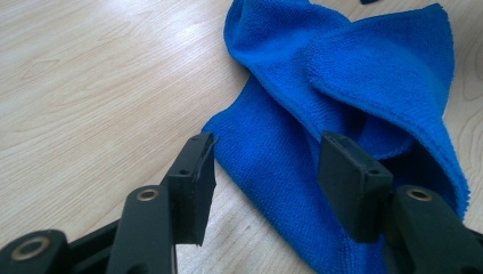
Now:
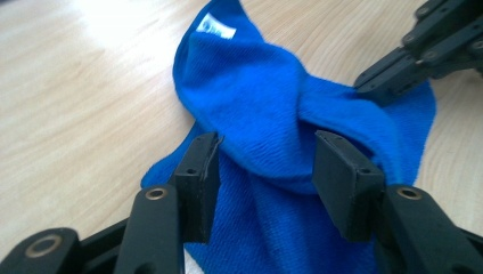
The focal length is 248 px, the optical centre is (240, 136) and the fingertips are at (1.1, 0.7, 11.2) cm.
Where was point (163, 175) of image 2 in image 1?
[223, 126]
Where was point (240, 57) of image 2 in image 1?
[295, 20]
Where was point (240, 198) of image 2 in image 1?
[295, 153]
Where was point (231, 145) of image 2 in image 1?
[290, 102]
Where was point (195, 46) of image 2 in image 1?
[251, 7]
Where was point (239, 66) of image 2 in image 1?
[294, 30]
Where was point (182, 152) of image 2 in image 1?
[238, 108]
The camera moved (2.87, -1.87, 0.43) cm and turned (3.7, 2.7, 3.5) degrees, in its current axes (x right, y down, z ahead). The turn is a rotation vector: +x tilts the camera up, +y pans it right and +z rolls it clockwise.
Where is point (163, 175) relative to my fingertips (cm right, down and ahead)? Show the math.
Match in image 1: (223, 126)
Lens distortion: small
Corrected for the turn = (223, 126) rotated by (-3.7, -2.7, -3.5) degrees = (211, 143)
Parallax in x = 211 - 163 = 48 px
Pixels from centre = 211 - 240 = -29 px
Depth = (focal length * move right - pixels from centre * move ahead) / parallax = (248 * 2.87 - (-29) * 0.43) / 48 = (711.76 - (-12.47)) / 48 = 724.23 / 48 = 15.1 cm
Right of the camera = (x - centre x) * depth / focal length = (163 - 240) * 15.1 / 248 = -4.7 cm
Down from the camera = (y - centre y) * depth / focal length = (175 - 136) * 15.1 / 248 = 2.4 cm
Offset = (right, down, depth) - fingertips = (-4.7, 2.4, 15.1) - (1.1, 0.7, 11.2) = (-5.8, 1.7, 3.9) cm
Between the fingers? no
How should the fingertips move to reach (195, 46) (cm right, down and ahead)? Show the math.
Match in image 1: (251, 7)
Lens distortion: small
Corrected for the turn = (251, 7) rotated by (-3.7, -2.7, -3.5) degrees = (232, 27)
Parallax in x = 232 - 195 = 37 px
Pixels from centre = 232 - 240 = -8 px
Depth = (focal length * move right - pixels from centre * move ahead) / parallax = (248 * 2.87 - (-8) * 0.43) / 37 = (711.76 - (-3.44)) / 37 = 715.2 / 37 = 19.3 cm
Right of the camera = (x - centre x) * depth / focal length = (195 - 240) * 19.3 / 248 = -3.5 cm
Down from the camera = (y - centre y) * depth / focal length = (46 - 136) * 19.3 / 248 = -7.0 cm
Offset = (right, down, depth) - fingertips = (-3.5, -7.0, 19.3) - (1.1, 0.7, 11.2) = (-4.6, -7.7, 8.1) cm
Between the fingers? no
